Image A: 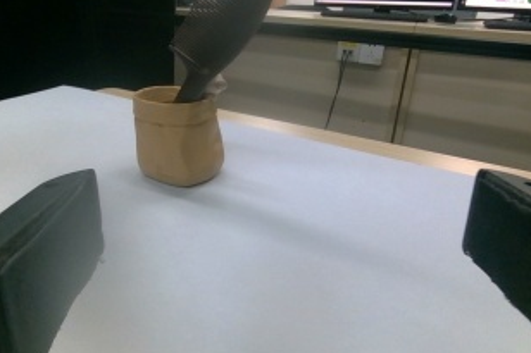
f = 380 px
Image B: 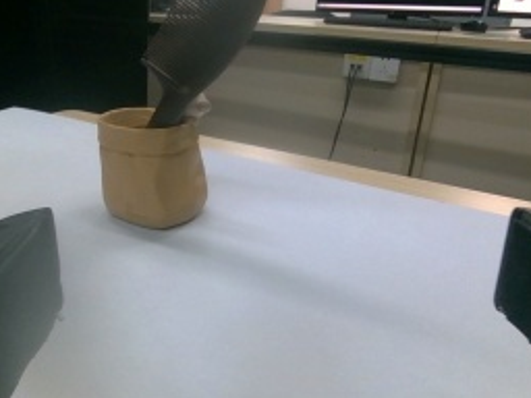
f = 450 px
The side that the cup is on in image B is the left.
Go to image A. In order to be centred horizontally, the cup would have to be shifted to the right.
